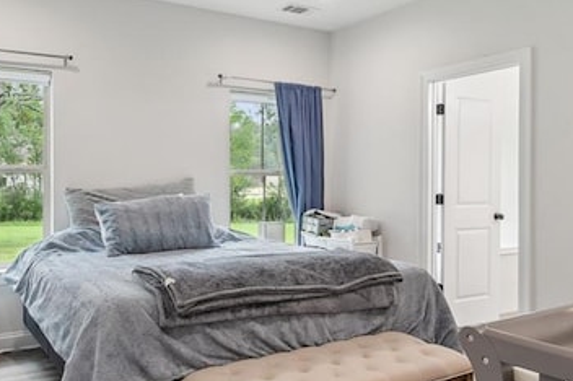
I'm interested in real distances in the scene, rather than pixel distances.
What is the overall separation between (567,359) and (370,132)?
412 cm

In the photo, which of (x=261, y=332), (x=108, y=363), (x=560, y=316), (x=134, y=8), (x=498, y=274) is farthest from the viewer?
(x=498, y=274)

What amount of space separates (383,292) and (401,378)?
617mm

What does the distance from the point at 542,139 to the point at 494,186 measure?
1.19m

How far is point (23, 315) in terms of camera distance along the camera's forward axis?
11.2ft

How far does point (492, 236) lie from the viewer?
4.89m

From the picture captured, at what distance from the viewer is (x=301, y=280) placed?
236cm

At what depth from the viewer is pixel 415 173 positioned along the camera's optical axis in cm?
462

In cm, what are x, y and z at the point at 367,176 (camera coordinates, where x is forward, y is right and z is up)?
(506, 73, 12)

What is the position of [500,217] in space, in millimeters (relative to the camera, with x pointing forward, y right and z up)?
(4904, 1863, -249)

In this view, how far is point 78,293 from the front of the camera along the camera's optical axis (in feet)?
7.15

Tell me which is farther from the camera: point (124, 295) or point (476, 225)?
point (476, 225)

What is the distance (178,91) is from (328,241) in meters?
1.88

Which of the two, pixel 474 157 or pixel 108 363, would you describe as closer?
pixel 108 363

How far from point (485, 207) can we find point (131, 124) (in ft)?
10.3

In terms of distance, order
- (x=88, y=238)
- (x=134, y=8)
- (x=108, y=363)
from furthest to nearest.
(x=134, y=8), (x=88, y=238), (x=108, y=363)

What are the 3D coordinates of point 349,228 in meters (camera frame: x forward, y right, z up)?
(4.75, 0.54, -0.35)

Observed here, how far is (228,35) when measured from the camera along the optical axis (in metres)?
4.63

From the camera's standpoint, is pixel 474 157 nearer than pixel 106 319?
No

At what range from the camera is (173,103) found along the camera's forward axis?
4273mm

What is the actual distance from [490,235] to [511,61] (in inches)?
64.2

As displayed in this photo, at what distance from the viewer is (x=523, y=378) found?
1091mm

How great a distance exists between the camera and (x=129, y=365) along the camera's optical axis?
1.88m
